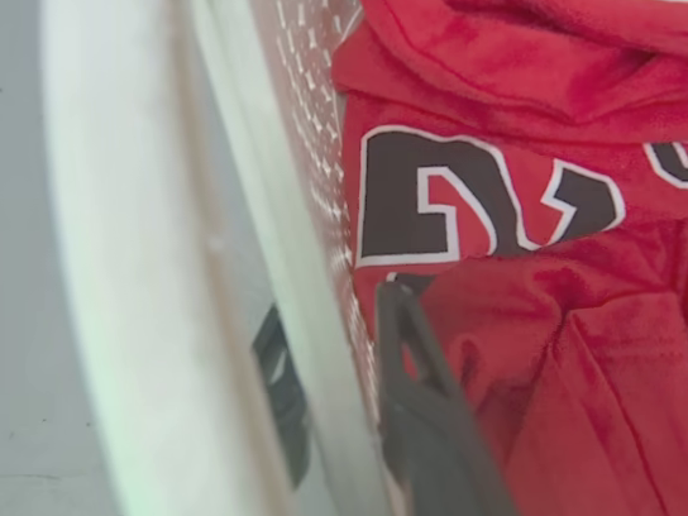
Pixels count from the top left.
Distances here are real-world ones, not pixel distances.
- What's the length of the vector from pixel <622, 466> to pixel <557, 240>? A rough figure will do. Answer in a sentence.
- I get 8 cm.
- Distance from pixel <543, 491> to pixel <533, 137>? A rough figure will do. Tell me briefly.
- 12 cm
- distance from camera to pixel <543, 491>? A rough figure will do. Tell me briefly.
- Estimated at 21 cm.
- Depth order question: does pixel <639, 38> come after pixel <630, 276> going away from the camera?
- Nope
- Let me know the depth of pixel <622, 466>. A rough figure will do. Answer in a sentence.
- The camera is 20 cm from pixel <622, 466>.
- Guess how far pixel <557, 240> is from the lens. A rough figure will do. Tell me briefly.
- Depth: 22 cm.
